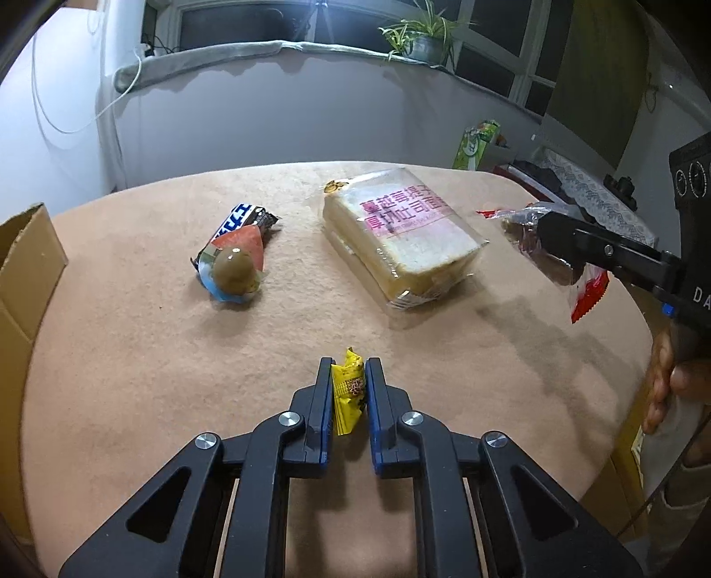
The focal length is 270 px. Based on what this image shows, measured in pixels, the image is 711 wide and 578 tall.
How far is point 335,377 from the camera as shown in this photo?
107 mm

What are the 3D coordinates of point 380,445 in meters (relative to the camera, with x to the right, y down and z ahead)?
(0.009, 0.044, 0.072)

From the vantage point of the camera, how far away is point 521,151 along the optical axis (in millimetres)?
924

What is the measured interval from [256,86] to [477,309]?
68.5 cm

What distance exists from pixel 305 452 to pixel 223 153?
2.415ft

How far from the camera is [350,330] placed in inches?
6.04

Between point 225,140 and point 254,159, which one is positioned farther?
point 254,159

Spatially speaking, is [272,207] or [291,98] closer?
[272,207]

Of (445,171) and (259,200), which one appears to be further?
(445,171)

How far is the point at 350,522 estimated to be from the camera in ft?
0.278

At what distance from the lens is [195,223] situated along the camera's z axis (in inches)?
7.90

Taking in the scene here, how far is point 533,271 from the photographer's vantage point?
0.230 meters

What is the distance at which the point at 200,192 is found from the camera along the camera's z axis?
236mm

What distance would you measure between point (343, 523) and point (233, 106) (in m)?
0.757

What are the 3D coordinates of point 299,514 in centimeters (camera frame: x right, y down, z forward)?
(-2.1, 8.9, 8.4)

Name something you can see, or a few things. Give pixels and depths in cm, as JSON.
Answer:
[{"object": "table", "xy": [133, 378], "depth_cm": 10.7}, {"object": "bread pack", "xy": [400, 236], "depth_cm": 16.9}]

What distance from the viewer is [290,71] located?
19.47 inches

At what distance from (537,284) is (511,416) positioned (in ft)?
0.482
